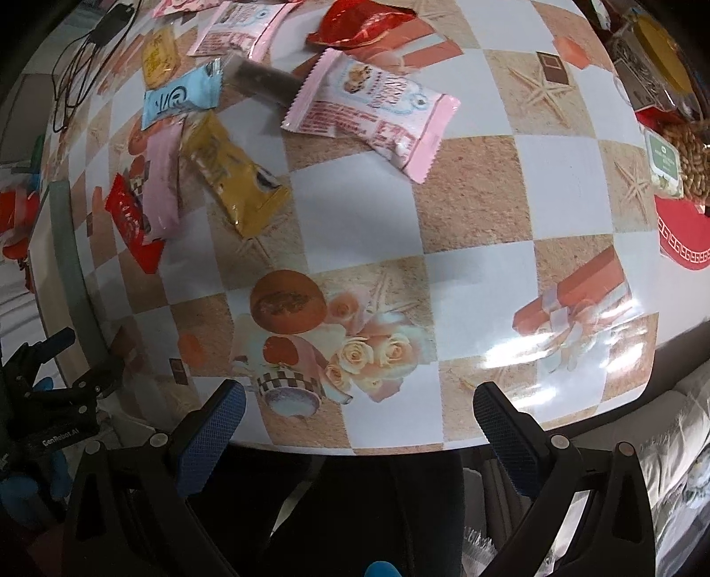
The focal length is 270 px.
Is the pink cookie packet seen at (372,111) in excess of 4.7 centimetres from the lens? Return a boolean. true
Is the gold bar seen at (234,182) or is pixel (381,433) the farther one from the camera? pixel (381,433)
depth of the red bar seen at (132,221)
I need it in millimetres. 162
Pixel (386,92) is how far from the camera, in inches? 4.4
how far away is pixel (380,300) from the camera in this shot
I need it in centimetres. 16.0
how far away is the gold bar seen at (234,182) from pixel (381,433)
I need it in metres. 0.199
